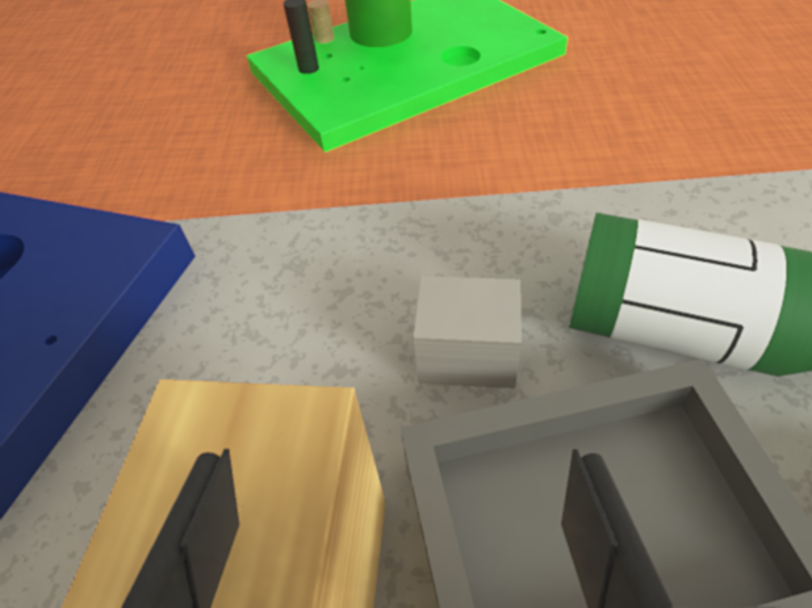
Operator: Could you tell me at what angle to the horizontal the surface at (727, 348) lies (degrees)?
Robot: 88
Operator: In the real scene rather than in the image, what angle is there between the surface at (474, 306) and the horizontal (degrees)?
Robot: 0
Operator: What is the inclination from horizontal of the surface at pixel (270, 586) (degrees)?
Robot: 0
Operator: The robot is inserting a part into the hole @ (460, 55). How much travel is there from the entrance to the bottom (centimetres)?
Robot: 0.6
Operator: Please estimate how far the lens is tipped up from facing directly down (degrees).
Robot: 39
